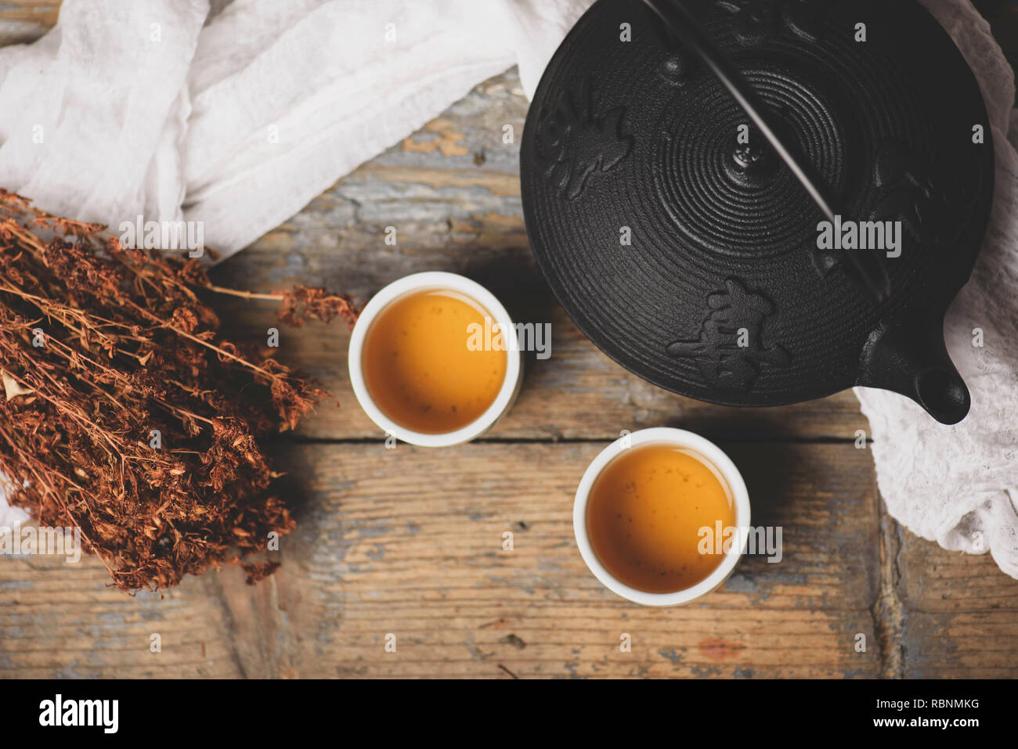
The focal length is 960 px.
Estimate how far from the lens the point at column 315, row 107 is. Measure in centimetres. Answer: About 42.2 cm.
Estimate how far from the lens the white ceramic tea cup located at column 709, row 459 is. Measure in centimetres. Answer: About 39.0 cm.
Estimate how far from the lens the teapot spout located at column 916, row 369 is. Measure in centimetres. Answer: About 31.1 cm.
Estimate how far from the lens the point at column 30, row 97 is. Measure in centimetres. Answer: About 41.1 cm.
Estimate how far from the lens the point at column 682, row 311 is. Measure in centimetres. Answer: About 33.4 cm.
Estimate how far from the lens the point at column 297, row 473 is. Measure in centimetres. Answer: About 43.1 cm.
